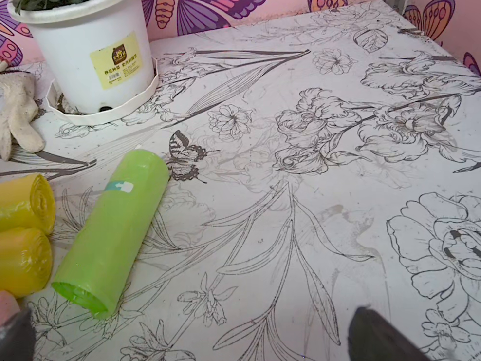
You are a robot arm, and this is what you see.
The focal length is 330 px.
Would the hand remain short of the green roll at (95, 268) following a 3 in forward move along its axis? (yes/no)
Yes.

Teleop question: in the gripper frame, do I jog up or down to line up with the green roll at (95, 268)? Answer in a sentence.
Move the gripper down.

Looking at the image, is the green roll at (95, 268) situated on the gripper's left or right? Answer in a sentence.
I'm going with left.

